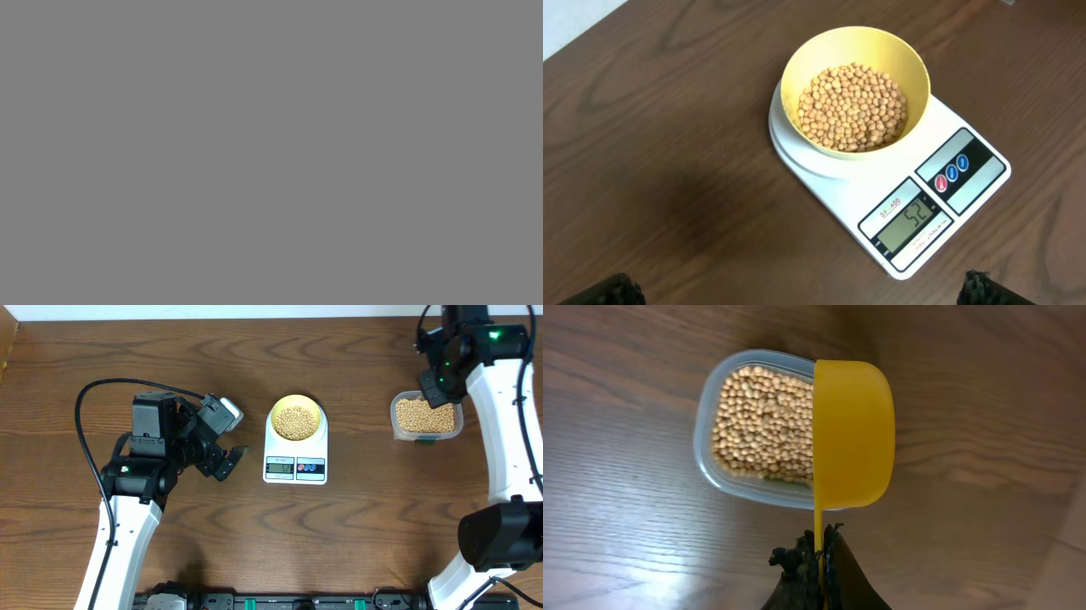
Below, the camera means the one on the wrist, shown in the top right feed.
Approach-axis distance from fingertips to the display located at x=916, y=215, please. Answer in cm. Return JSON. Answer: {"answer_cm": 18.3}
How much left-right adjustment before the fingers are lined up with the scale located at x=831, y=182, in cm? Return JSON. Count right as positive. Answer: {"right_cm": 2.6}
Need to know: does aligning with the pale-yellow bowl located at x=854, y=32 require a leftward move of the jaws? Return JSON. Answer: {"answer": false}
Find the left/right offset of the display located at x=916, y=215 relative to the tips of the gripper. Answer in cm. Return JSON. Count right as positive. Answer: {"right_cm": 10.1}
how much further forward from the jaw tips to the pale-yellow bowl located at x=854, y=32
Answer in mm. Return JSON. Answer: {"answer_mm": 250}
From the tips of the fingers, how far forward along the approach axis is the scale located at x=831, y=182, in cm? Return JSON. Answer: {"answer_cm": 20.8}
